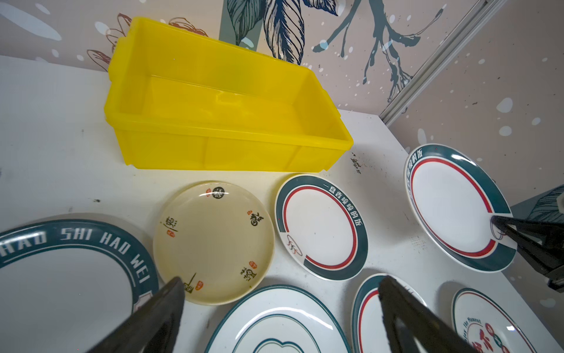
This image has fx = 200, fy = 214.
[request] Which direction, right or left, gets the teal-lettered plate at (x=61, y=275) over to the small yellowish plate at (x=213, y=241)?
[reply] Right
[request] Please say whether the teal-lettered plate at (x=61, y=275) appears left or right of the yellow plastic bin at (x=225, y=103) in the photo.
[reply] Left
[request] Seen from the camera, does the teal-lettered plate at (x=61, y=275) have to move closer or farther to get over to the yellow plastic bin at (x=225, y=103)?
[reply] Farther
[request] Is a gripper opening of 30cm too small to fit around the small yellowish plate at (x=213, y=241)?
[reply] Nope
